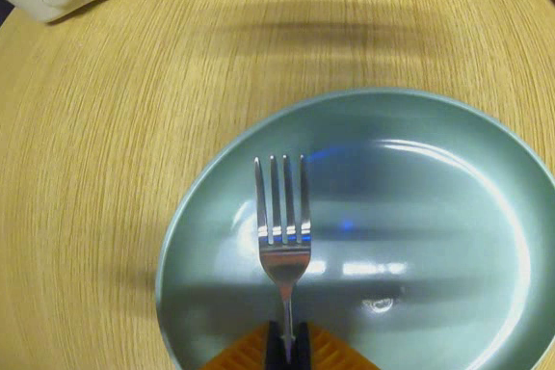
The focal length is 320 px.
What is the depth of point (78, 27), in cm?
19.9
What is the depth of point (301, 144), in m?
0.15
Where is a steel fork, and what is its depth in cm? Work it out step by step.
Pixel: (285, 246)
Endpoints: (260, 259), (309, 256)
Apparent size = √((309 − 260)² + (259 − 256)²) = 49 px
Real size ≈ 2.3 cm
Depth = focal length × real size / apparent size = 320 × 2.3 / 49 = 15.0 cm
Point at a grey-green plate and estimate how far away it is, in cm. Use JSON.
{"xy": [439, 277], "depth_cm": 15.0}
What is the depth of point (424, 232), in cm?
15.2
